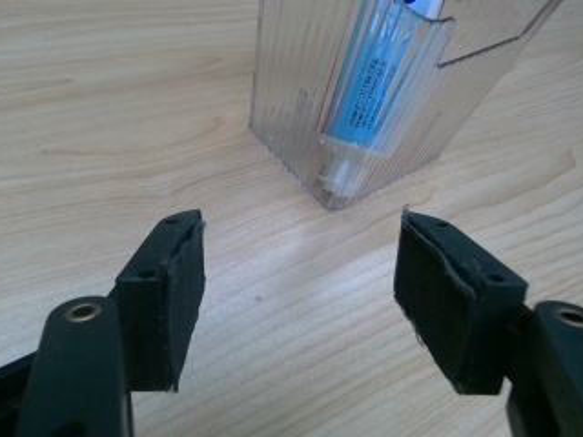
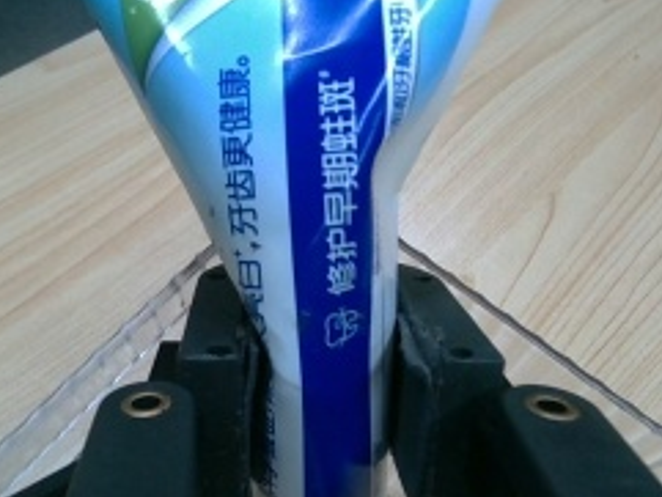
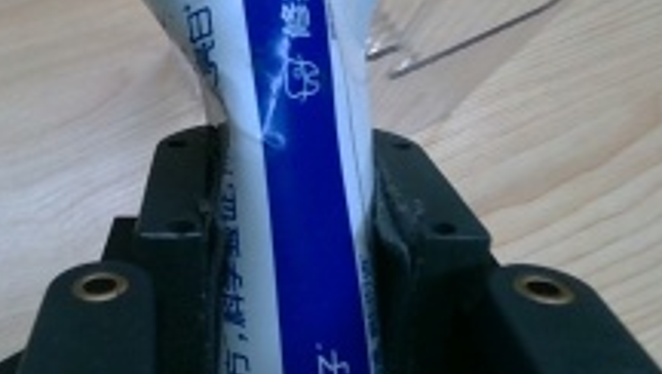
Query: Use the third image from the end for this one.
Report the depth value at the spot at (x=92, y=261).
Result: The spot at (x=92, y=261) sits about 6.5 inches away.
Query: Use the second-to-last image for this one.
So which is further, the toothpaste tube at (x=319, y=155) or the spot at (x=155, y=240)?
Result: My answer is the spot at (x=155, y=240).
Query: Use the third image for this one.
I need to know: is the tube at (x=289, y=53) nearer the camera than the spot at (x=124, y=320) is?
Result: no
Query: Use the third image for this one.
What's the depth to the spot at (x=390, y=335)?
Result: The depth is 3.4 inches.
